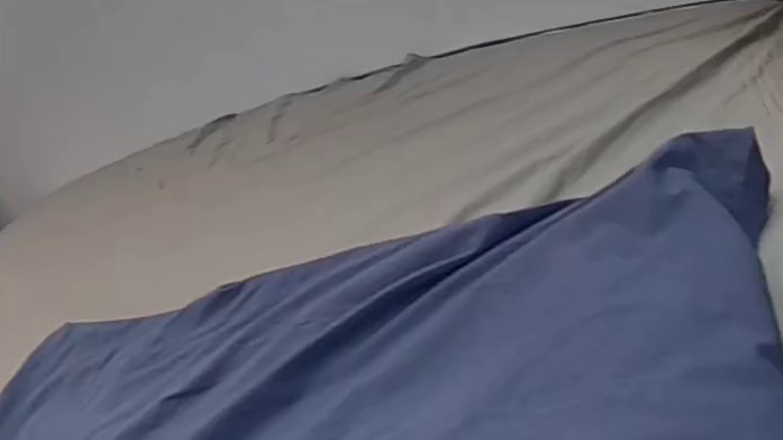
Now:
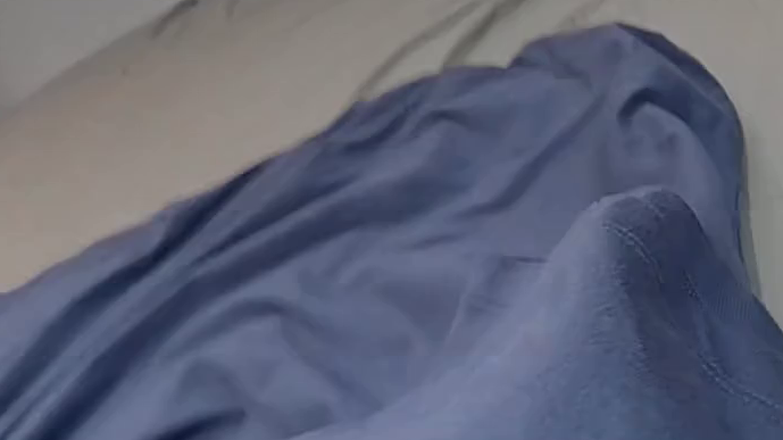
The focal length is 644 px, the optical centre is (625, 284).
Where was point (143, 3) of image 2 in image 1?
[183, 111]
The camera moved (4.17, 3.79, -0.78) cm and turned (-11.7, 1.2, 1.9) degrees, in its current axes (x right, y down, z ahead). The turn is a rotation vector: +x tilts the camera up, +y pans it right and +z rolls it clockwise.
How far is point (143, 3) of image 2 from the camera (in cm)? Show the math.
Same point in image 1: (183, 111)
Lens distortion: too large to triangulate
Depth ≈ 117.8 cm
